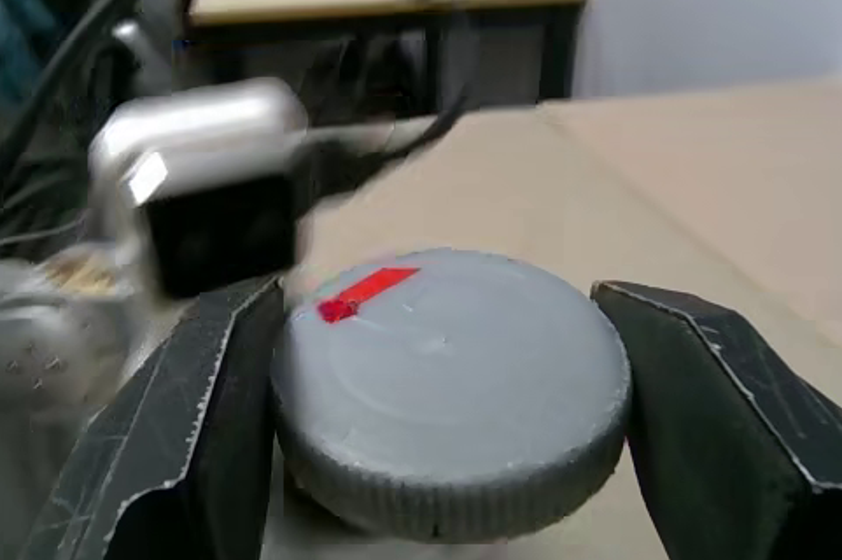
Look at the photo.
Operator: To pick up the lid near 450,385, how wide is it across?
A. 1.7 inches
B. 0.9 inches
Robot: A
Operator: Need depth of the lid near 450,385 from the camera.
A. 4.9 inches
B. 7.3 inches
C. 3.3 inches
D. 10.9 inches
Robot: C
